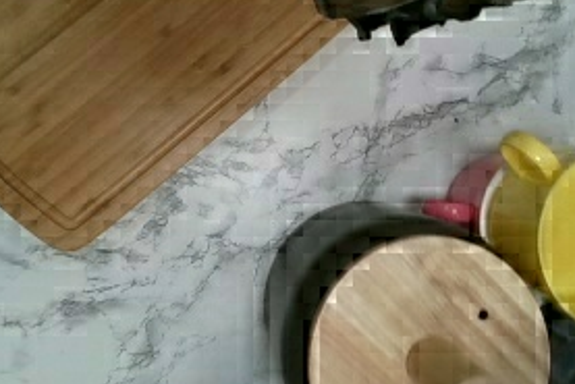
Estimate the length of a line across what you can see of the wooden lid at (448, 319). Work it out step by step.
Real size ≈ 13.3 cm
Opposite edges: (316, 319), (542, 319)
Size in the image = 542 - 316 = 226 px
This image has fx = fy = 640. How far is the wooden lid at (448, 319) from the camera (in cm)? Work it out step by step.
Distance from the camera = focal length · real size / size in the image = 640 · 13.3 / 226 = 37.7 cm
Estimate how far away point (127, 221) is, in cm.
50.0
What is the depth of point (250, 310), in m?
0.511
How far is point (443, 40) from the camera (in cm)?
53.3
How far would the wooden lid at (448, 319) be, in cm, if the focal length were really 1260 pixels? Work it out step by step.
Distance from the camera = focal length · real size / size in the image = 1260 · 13.3 / 226 = 74.2 cm
